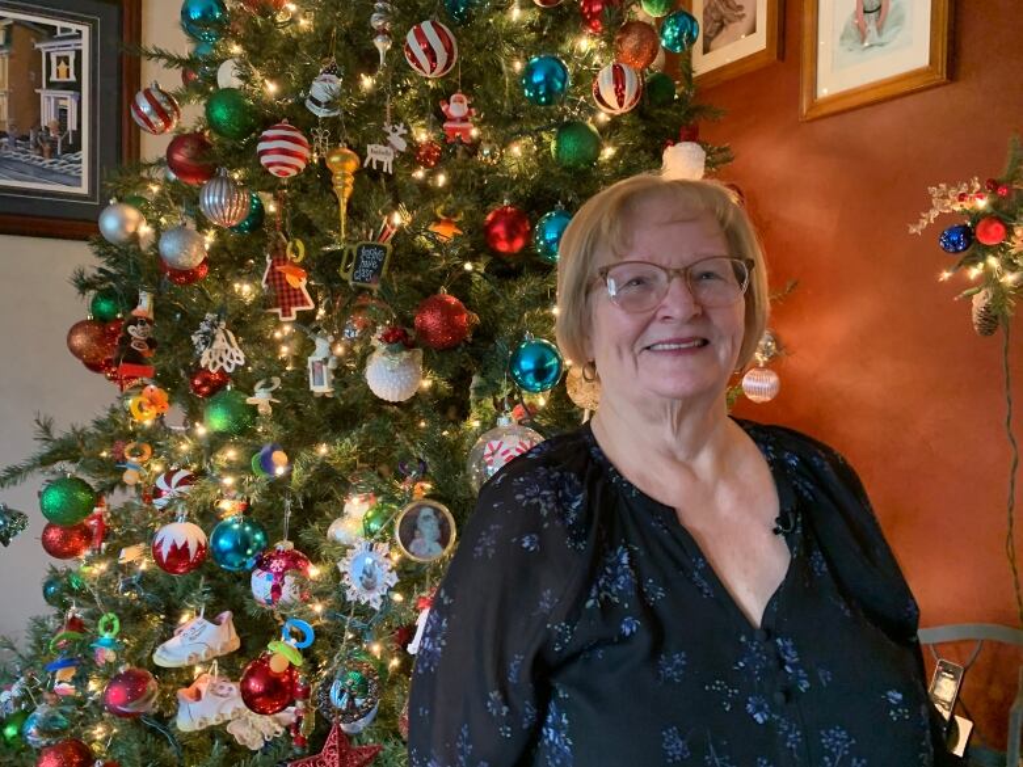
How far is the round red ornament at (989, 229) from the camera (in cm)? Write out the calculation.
Opposite edges: (973, 231), (1008, 231)
Actual span ~ 6.0 cm
Span in pixels = 1008 - 973 = 35 px
Focal length ~ 750 px
Depth = focal length * actual span / span in pixels = 750 * 6.0 / 35 = 128.6 cm
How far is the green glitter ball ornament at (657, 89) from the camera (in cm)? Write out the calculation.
Opposite edges: (659, 71), (659, 107)
Actual span ~ 7.4 cm
Span in pixels = 107 - 71 = 36 px
Depth = focal length * actual span / span in pixels = 750 * 7.4 / 36 = 154.2 cm
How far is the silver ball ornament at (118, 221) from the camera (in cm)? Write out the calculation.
Opposite edges: (97, 220), (144, 220)
Actual span ~ 9.0 cm
Span in pixels = 144 - 97 = 47 px
Depth = focal length * actual span / span in pixels = 750 * 9.0 / 47 = 143.6 cm
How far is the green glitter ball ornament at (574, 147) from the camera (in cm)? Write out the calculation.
Opposite edges: (553, 144), (601, 144)
Actual span ~ 8.5 cm
Span in pixels = 601 - 553 = 48 px
Depth = focal length * actual span / span in pixels = 750 * 8.5 / 48 = 132.8 cm
